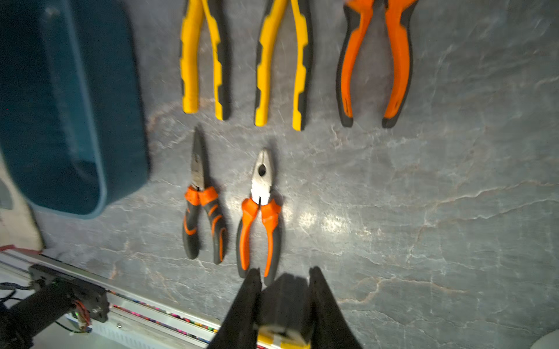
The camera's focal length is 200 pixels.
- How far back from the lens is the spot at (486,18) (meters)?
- Roughly 0.148 m
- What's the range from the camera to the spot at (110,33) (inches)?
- Roughly 7.8 in
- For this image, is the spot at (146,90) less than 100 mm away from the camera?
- No
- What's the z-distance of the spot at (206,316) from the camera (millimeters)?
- Roughly 305 mm
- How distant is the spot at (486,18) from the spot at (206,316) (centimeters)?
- Roughly 44.8 cm
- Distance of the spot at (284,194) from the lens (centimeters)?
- Roughly 22.3 cm
